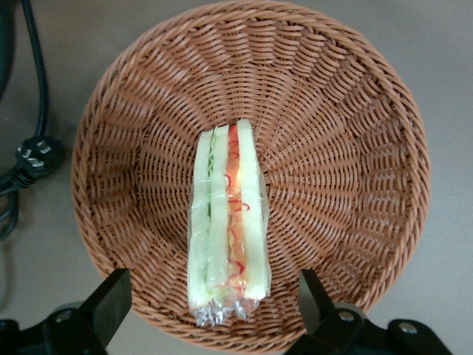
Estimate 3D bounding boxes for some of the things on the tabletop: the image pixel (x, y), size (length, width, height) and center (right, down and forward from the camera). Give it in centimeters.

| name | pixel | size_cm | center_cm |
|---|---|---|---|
| black power plug | [37, 157] | [5.7, 3.2, 3.1] | [-18.9, -1.3, 27.6] |

